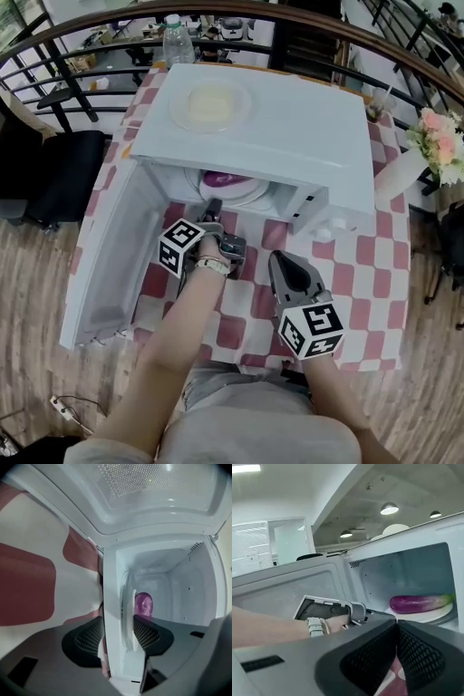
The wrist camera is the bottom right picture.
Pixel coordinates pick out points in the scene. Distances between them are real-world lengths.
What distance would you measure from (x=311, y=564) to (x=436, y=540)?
11.63 inches

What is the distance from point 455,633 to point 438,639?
0.015m

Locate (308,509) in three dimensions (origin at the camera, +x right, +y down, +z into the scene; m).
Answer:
(-1.107, -1.701, 3.110)

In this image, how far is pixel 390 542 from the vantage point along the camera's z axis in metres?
0.216

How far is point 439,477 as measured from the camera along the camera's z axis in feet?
7.702

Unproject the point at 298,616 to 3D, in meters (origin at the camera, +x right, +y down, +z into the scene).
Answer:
(-0.086, 0.061, 0.229)

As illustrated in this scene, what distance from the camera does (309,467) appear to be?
247.9cm

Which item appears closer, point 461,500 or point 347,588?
point 347,588

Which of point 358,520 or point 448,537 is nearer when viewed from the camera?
point 448,537

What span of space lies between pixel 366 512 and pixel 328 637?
5.145m

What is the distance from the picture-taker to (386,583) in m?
0.466

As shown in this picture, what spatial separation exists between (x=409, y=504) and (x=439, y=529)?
214.26 inches

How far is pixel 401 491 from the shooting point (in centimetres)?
326.1

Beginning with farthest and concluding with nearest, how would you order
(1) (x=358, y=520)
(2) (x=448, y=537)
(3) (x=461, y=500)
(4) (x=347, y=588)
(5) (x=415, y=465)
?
(1) (x=358, y=520) → (3) (x=461, y=500) → (5) (x=415, y=465) → (4) (x=347, y=588) → (2) (x=448, y=537)

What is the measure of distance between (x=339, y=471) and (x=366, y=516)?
3402 millimetres

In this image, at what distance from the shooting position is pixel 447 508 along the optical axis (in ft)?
10.553

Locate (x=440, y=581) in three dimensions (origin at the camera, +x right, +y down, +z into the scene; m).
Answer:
(0.314, 0.015, 0.362)

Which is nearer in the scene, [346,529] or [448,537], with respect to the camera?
[448,537]

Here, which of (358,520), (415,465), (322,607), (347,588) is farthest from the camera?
(358,520)

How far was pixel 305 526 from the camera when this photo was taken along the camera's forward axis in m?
3.185

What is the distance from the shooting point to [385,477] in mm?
2683

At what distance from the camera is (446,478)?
230.4cm

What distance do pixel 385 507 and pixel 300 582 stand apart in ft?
10.076
